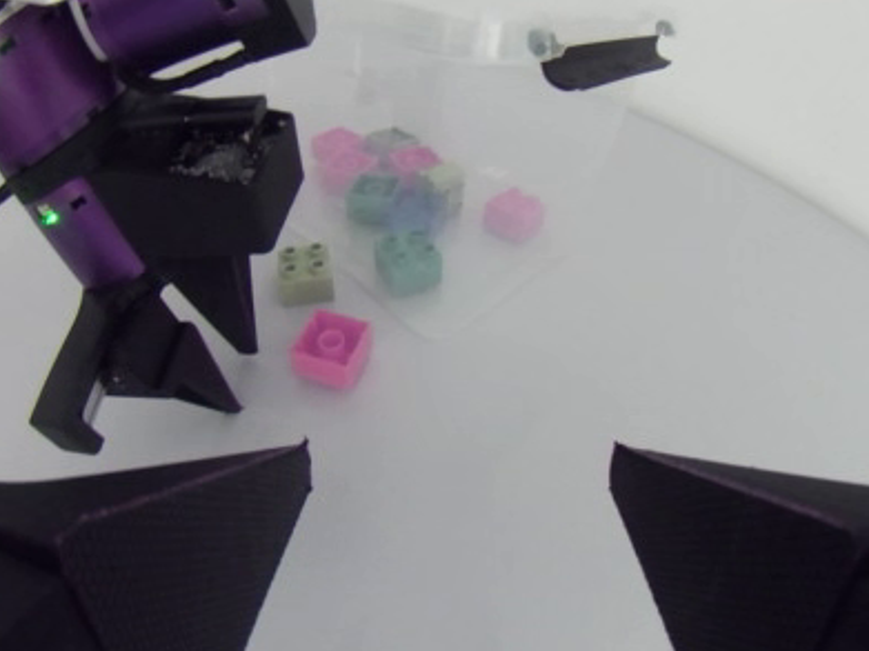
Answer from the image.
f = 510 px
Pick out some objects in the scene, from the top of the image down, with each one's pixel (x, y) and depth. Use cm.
pink toy brick: [336, 141]; 22.1 cm
teal toy brick: [383, 143]; 20.3 cm
pink toy brick: [405, 163]; 20.5 cm
teal toy brick: [407, 263]; 28.5 cm
teal toy brick: [305, 276]; 27.6 cm
pink toy brick: [334, 349]; 23.9 cm

